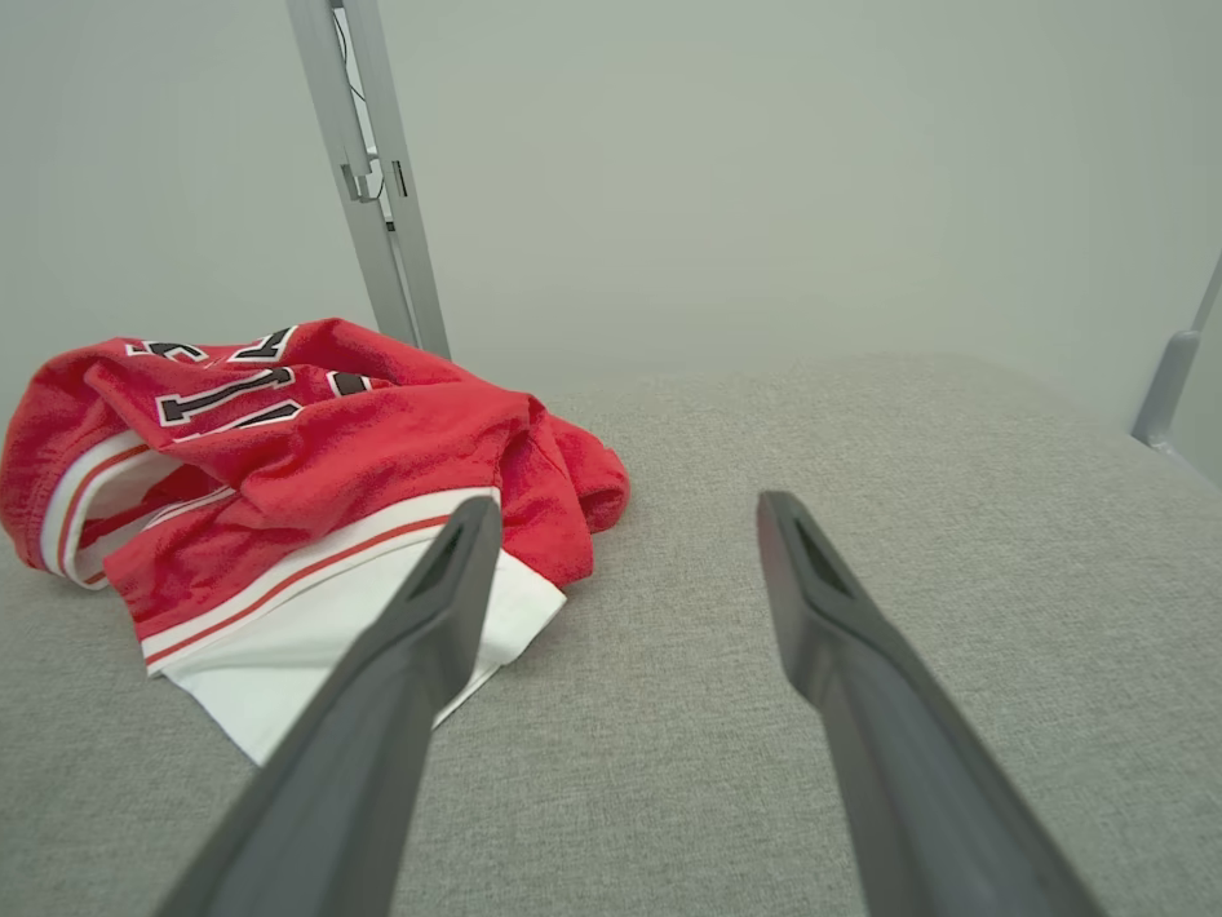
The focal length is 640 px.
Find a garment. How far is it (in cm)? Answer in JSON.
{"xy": [321, 438], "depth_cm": 26.6}
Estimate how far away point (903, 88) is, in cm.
64.7
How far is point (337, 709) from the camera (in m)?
0.069
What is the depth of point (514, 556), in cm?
26.4
